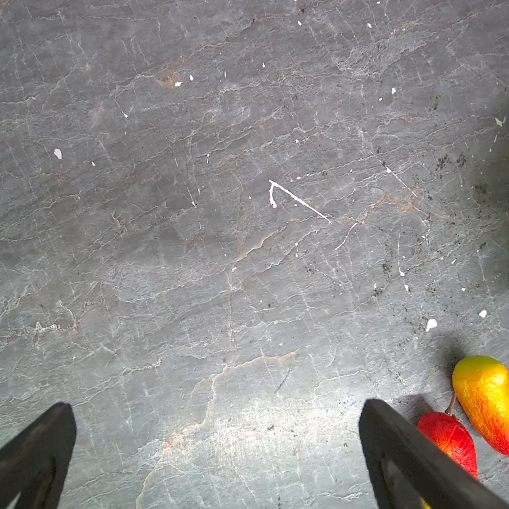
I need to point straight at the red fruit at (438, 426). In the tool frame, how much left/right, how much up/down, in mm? Go 183 mm right and 139 mm down.
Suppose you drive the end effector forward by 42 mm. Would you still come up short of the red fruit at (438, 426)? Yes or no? Yes
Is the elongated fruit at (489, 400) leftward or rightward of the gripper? The elongated fruit at (489, 400)? right.
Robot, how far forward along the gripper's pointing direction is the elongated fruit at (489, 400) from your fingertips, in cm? Roughly 10.3 cm ahead of the tips.
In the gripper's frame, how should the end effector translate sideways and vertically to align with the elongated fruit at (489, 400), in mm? You'd move 223 mm right and 120 mm down.
